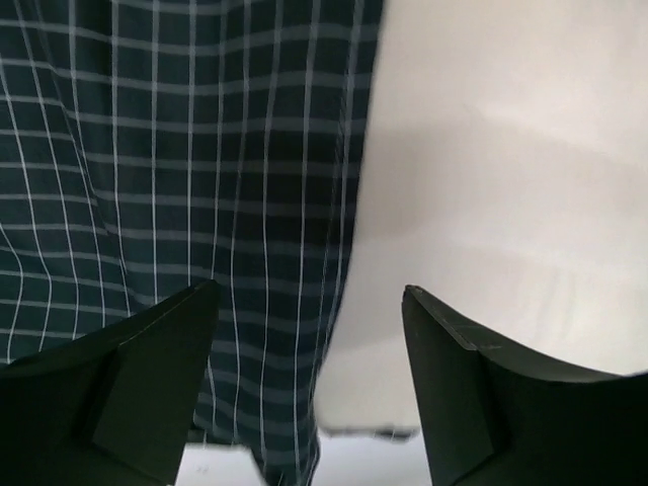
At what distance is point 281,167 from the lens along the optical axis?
0.196 m

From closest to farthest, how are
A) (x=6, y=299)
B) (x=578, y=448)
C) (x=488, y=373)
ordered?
(x=578, y=448) → (x=488, y=373) → (x=6, y=299)

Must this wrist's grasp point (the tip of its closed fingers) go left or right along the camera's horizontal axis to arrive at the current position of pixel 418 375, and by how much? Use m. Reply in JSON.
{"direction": "right", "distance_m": 0.035}

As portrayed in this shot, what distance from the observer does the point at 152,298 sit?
21.7 centimetres

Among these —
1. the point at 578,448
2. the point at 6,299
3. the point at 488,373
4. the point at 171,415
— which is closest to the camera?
the point at 578,448

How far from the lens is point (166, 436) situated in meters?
0.102

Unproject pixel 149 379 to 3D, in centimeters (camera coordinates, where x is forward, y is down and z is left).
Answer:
(9.3, 3.1, 4.2)

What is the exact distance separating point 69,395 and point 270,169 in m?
0.147

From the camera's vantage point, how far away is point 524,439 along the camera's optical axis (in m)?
0.060

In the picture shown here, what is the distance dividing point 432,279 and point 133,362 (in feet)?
0.627

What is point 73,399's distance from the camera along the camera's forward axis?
6.5 centimetres

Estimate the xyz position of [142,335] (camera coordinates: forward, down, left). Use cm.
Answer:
(9.1, 2.1, 4.2)

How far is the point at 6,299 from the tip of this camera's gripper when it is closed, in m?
0.202

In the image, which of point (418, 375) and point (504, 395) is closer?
point (504, 395)

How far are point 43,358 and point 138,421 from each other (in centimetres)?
2.4

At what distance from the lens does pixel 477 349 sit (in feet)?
0.274

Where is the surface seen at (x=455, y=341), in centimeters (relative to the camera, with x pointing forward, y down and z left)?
(9.0, 2.2, -2.9)

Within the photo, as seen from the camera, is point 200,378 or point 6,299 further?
point 6,299

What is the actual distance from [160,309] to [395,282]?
0.516ft

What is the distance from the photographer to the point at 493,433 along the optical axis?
69mm

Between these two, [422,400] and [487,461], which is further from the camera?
[422,400]

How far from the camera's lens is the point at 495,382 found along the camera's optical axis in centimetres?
6.8

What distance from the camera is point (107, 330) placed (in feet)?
0.313

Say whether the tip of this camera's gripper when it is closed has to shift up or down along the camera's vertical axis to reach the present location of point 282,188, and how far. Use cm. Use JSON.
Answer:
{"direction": "up", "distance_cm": 4.5}

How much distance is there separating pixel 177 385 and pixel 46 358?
0.132 ft

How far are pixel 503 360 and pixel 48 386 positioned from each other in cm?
7.8

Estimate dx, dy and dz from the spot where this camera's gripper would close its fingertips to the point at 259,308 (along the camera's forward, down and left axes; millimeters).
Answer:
(66, 17, 30)
